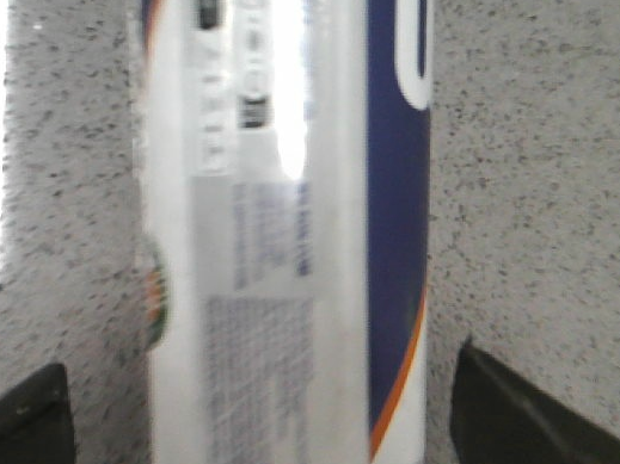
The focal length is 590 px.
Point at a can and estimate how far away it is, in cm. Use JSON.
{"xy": [286, 103], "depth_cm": 8.4}
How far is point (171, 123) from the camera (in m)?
0.09
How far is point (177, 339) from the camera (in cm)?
9.2
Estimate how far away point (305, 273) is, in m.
0.09
